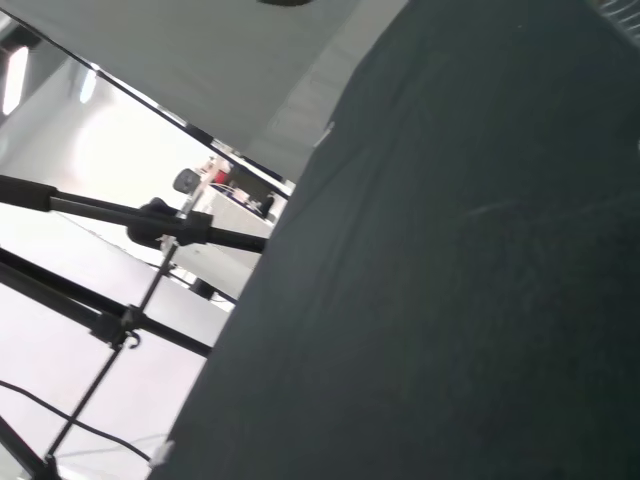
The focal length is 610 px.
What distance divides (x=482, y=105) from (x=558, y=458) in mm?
215

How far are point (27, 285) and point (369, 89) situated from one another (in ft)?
1.60

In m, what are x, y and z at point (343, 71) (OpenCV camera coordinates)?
(0.066, -0.544, 1.961)

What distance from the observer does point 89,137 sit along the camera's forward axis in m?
6.18

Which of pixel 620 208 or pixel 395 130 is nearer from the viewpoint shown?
pixel 620 208

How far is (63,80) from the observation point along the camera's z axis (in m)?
6.15

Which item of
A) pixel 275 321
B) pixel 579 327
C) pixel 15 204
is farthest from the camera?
pixel 15 204

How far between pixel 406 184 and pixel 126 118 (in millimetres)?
6331

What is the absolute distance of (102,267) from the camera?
242.6 cm

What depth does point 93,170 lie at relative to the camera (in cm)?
617.8

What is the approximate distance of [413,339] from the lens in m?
0.23

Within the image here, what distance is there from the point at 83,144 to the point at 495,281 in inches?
256.74

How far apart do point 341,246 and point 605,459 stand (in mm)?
276

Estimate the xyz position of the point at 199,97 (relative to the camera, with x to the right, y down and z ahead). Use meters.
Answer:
(-0.429, -0.501, 2.133)

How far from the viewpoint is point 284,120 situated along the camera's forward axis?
215.9 centimetres

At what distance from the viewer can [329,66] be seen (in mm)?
1957

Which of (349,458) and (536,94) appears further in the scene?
(536,94)

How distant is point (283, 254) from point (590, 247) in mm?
394

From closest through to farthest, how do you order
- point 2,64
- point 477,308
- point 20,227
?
point 477,308
point 20,227
point 2,64

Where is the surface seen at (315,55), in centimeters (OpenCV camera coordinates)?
(-2.3, -58.8, 193.9)

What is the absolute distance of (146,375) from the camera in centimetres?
209.9

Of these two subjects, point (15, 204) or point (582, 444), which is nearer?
point (582, 444)

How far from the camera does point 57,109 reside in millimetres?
6138
